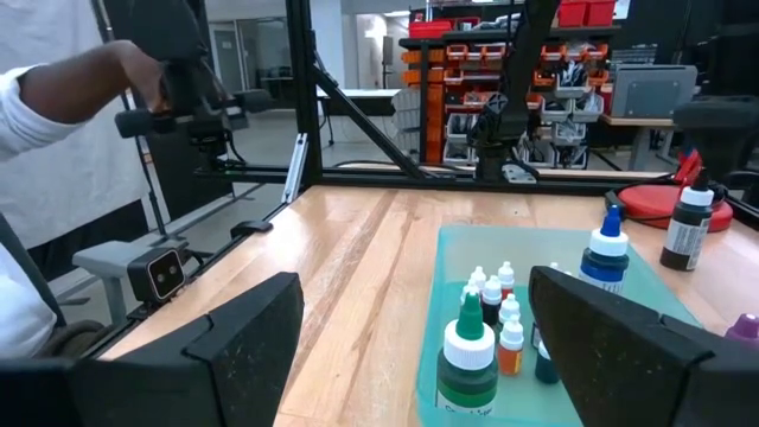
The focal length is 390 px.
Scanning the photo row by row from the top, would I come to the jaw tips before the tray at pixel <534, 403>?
Yes.
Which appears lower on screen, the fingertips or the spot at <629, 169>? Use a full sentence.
The fingertips are lower in the image.
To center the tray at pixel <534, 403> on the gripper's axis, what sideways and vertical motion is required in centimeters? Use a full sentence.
To face the tray at pixel <534, 403> head-on, the hand should translate 10.2 cm to the right and 17.1 cm down.
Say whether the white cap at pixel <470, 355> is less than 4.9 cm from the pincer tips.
no
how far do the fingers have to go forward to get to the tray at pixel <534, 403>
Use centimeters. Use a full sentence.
In the gripper's forward direction, the gap from the tips to the tray at pixel <534, 403> measures 11.7 cm.
